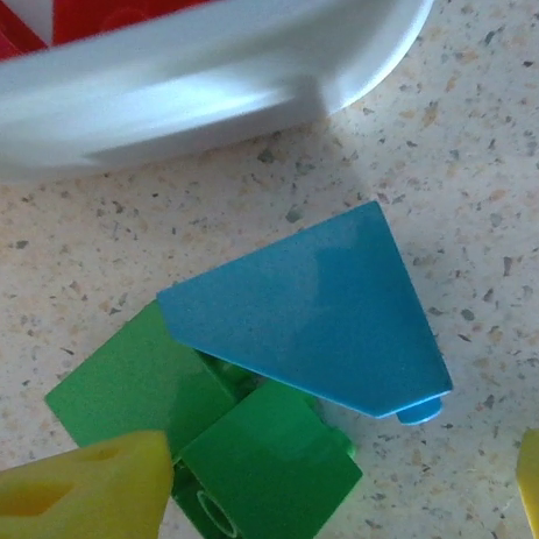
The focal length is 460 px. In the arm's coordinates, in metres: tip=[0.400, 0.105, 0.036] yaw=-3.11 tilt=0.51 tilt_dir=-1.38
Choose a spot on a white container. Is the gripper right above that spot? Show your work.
White container: at (214, 75)
Where the gripper would land: (347, 437)
Gap right in the image: about -0.014 m
Gap up in the image: about 0.063 m
Image right, in the arm's axes = (cos(yaw), sin(yaw)) = (cos(-3.11), sin(-3.11)) = (-1.000, -0.032)
Image up, in the arm's axes = (-sin(yaw), cos(yaw)) = (0.032, -1.000)
Move = gap right * image right + gap up * image up = -0.014 * (-1.000, -0.032) + 0.063 * (0.032, -1.000) = (0.016, -0.063) m
Goal = tip + move = (0.400, 0.105) + (0.016, -0.063) = (0.416, 0.042) m
Distance to move = sqrt(0.016^2 + (-0.063)^2) = 0.065 m
Lined up (within 0.02 m)? 0.065 >= 0.02, so no
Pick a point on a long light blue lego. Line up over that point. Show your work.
Long light blue lego: at (318, 313)
Where the gripper would land: (347, 437)
Gap right in the image: about -0.003 m
Gap up in the image: about 0.029 m
Image right, in the arm's axes = (cos(yaw), sin(yaw)) = (cos(-3.11), sin(-3.11)) = (-1.000, -0.032)
Image up, in the arm's axes = (-sin(yaw), cos(yaw)) = (0.032, -1.000)
Move = gap right * image right + gap up * image up = -0.003 * (-1.000, -0.032) + 0.029 * (0.032, -1.000) = (0.004, -0.029) m
Goal = tip + move = (0.400, 0.105) + (0.004, -0.029) = (0.404, 0.076) m
Distance to move = sqrt(0.004^2 + (-0.029)^2) = 0.029 m
Lined up before moving (within 0.02 m)? 0.029 >= 0.02, so no
